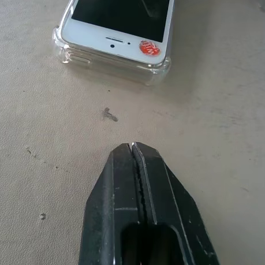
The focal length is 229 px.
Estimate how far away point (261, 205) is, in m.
0.106
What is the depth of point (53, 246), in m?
0.087
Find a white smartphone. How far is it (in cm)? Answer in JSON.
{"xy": [118, 24], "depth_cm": 12.9}
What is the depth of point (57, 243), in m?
0.087
